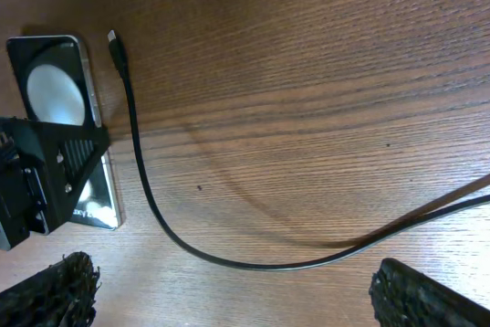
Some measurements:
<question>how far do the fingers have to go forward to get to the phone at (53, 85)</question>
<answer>0.173 m.</answer>
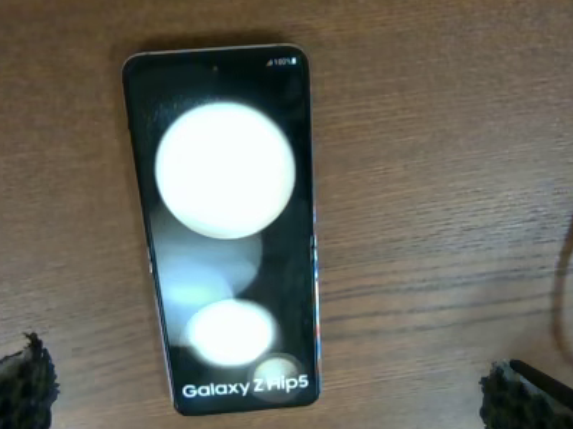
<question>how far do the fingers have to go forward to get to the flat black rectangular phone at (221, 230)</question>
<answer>0.106 m.</answer>
